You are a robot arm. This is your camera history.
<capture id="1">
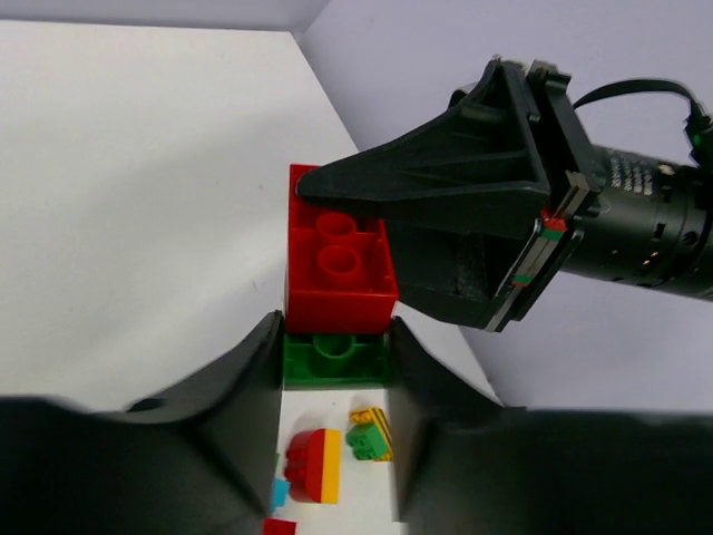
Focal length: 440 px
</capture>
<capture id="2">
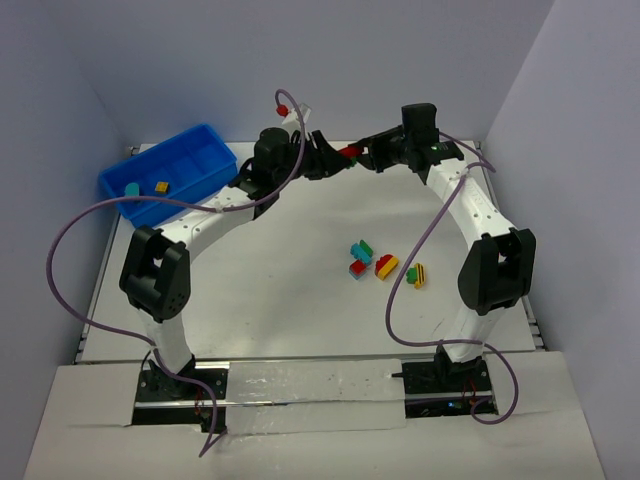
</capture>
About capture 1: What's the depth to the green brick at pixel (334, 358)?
12.7 cm or so.
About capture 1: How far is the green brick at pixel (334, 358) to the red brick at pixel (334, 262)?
That's roughly 2.8 cm.
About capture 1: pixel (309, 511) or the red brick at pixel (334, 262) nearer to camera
The red brick at pixel (334, 262), by the look of it.
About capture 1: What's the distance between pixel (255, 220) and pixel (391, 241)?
Roughly 32.7 cm in a straight line.
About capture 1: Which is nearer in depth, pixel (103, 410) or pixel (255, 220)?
It looks like pixel (103, 410) is nearer.
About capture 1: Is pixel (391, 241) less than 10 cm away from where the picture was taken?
Nope.
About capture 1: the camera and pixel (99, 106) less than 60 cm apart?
Yep.
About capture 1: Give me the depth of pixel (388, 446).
44.9 cm.
